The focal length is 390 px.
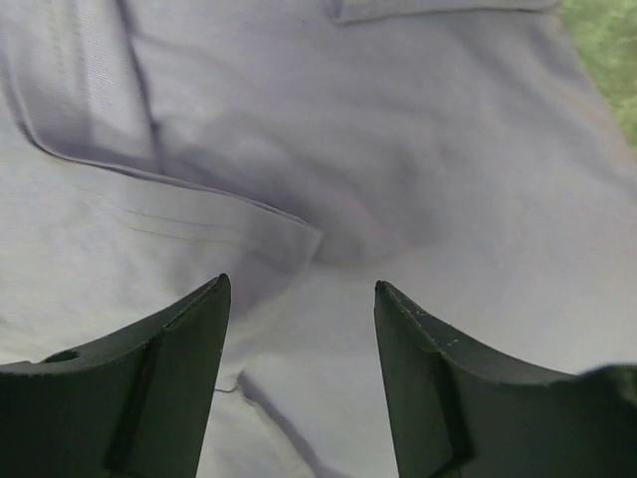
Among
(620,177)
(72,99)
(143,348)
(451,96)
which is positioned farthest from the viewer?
(620,177)

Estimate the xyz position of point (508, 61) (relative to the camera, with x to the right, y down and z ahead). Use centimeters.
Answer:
(7.8, -7.4, 15.8)

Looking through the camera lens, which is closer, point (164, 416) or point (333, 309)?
point (164, 416)

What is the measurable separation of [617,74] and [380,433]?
0.220 meters

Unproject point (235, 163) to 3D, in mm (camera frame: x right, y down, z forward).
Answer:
(-33, -31, 155)

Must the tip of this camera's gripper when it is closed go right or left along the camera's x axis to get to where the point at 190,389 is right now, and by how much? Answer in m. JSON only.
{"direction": "left", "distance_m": 0.028}

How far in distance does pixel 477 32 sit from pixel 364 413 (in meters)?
0.198

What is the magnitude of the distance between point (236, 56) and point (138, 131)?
0.045 metres

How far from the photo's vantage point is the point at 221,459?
0.692ft

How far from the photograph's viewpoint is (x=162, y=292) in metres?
0.172

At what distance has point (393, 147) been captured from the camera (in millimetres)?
164

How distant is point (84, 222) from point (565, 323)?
0.257 metres

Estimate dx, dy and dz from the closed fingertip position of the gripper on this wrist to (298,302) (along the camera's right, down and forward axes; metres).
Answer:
(-0.003, 0.011, 0.038)

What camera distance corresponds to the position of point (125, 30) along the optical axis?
0.427 feet

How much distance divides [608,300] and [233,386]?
0.219m

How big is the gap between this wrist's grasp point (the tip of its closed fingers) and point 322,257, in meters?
0.033

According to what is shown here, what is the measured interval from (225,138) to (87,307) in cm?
9.6

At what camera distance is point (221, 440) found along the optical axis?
0.206 meters

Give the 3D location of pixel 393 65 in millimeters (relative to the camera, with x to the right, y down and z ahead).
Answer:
(30, -69, 151)

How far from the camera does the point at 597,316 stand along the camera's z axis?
23.0 cm

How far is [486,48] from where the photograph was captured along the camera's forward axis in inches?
6.08

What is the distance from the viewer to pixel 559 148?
17.9 cm

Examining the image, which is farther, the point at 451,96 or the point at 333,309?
the point at 333,309

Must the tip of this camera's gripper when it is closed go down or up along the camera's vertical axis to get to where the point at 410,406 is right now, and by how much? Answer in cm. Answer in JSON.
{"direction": "down", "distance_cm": 2.2}

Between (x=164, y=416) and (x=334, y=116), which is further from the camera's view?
(x=334, y=116)

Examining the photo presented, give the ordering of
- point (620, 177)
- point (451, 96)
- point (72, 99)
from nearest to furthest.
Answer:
point (72, 99)
point (451, 96)
point (620, 177)

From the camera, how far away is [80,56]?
131mm
